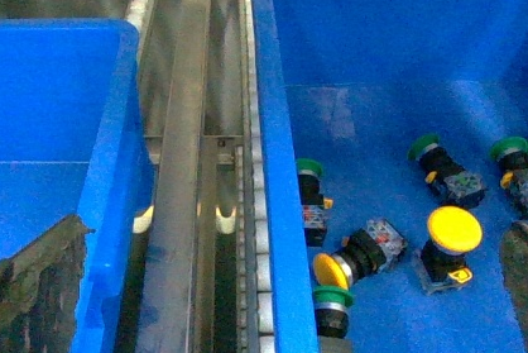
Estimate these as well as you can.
the yellow button at [455, 230] sideways correction	Right by 15 cm
remaining stroke from the jaw tips to the yellow button at [455, 230]	21 cm
